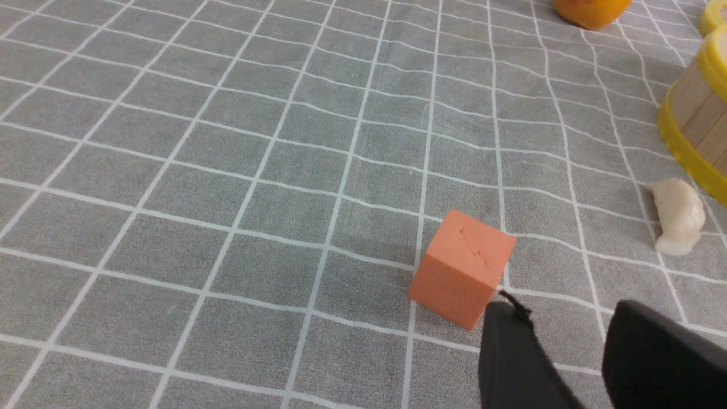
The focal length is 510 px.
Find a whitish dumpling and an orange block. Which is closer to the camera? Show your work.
Whitish dumpling: pixel (676, 215), depth ≈ 31.0 cm
Orange block: pixel (463, 267), depth ≈ 22.6 cm
Compare the depths: 22.6 < 31.0
Answer: orange block
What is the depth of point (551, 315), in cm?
26.1
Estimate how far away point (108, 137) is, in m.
0.288
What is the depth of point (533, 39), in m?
0.473
